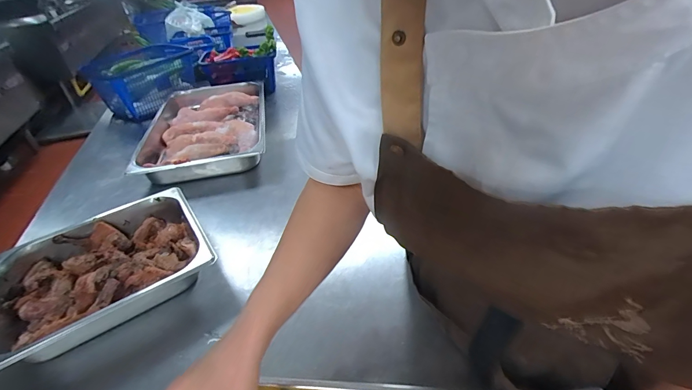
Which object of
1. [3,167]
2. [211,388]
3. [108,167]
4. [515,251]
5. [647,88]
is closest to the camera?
[647,88]

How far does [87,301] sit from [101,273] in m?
0.045

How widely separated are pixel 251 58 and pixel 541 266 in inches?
46.44

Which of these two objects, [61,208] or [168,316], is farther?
[61,208]

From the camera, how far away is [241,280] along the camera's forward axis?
58.8 centimetres

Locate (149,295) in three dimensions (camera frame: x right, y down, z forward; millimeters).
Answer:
(-294, 150, 507)

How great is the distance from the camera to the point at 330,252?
37.9cm

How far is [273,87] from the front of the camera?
4.089 ft

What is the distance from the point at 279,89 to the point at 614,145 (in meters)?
1.253

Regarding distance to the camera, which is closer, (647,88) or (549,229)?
(647,88)

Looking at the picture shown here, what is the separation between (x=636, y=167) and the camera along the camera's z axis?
16.9 cm

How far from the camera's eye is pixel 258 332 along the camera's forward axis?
0.316 meters

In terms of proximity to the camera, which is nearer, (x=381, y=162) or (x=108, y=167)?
(x=381, y=162)

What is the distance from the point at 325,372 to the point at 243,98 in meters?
0.933

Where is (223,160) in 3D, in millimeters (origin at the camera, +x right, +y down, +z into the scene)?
(-293, -81, 812)

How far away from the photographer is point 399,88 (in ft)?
0.799

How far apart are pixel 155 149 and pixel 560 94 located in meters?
0.975

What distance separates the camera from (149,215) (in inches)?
26.55

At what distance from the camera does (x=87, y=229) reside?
2.063ft

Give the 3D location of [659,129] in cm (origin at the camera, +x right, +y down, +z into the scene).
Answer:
(14.3, -3.0, 15.8)

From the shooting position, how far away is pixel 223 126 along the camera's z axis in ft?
3.235

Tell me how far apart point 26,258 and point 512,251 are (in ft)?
2.502

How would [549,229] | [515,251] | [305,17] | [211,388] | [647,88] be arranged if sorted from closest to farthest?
1. [647,88]
2. [549,229]
3. [515,251]
4. [305,17]
5. [211,388]
